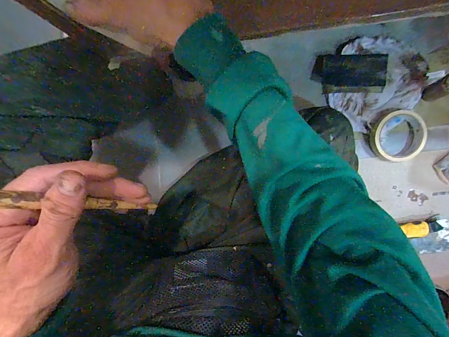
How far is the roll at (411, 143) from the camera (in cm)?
48.2
